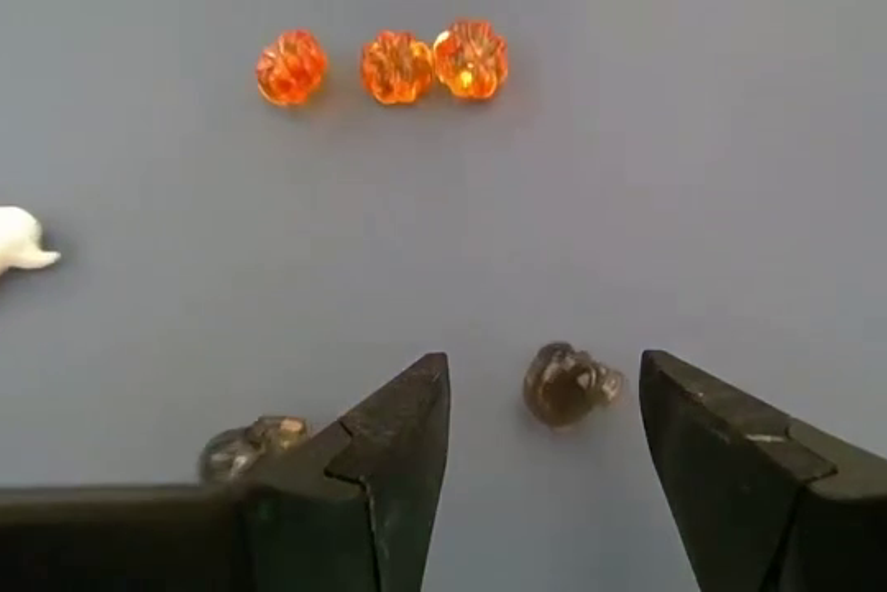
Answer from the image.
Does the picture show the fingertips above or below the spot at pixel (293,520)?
above
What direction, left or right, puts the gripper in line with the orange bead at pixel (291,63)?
left
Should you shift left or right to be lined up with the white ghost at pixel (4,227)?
left
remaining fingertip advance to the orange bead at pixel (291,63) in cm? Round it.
8 cm
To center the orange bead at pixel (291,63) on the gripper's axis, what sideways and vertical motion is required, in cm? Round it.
left: 7 cm and up: 6 cm
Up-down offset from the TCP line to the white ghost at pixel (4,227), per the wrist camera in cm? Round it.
up: 2 cm
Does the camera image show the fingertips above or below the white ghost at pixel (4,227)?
below
